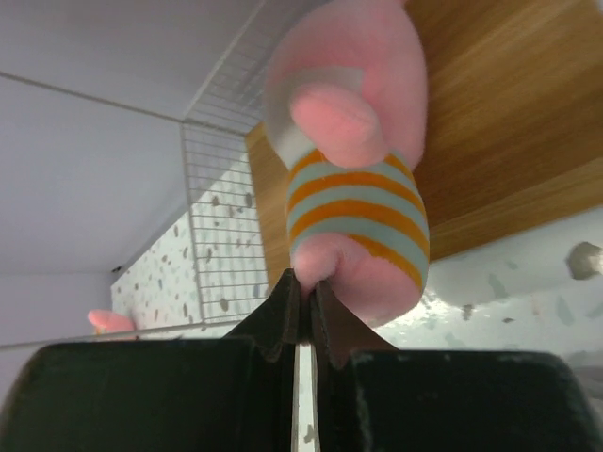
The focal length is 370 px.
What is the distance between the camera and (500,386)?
3.1cm

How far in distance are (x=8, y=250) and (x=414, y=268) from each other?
699mm

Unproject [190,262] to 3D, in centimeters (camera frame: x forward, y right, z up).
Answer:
(51.4, -16.4, -4.2)

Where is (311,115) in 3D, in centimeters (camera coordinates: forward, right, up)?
(14.4, 0.1, 4.5)

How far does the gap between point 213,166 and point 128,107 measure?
128 mm

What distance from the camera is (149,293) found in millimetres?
632

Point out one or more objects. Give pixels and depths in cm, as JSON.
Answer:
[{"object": "pink striped toy", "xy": [353, 201], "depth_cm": 14.6}]

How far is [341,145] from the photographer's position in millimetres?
150

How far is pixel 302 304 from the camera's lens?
107 millimetres

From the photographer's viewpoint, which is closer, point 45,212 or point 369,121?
point 369,121

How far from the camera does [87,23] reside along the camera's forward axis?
0.823 feet

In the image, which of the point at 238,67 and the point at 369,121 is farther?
the point at 238,67

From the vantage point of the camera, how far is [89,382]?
1.25 inches

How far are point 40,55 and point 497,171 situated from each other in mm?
319

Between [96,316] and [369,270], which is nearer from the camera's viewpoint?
[369,270]

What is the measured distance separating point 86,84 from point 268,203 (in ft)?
0.594

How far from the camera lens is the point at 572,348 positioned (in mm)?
182

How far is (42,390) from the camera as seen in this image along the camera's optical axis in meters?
0.031
